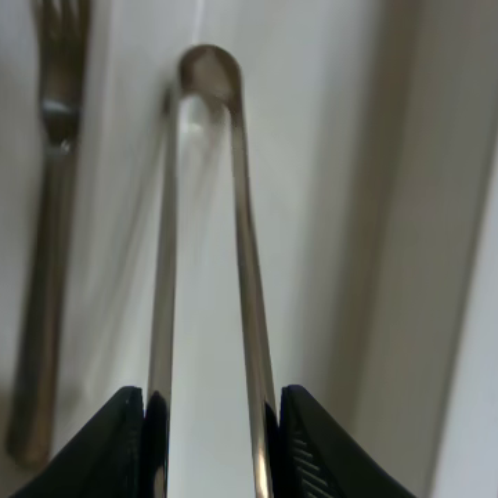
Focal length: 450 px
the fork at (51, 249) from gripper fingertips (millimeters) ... 100
